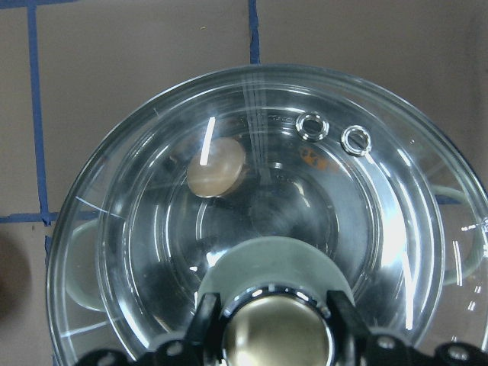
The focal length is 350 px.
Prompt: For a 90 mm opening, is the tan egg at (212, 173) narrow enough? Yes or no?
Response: Yes.

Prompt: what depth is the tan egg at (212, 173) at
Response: ~286 mm.

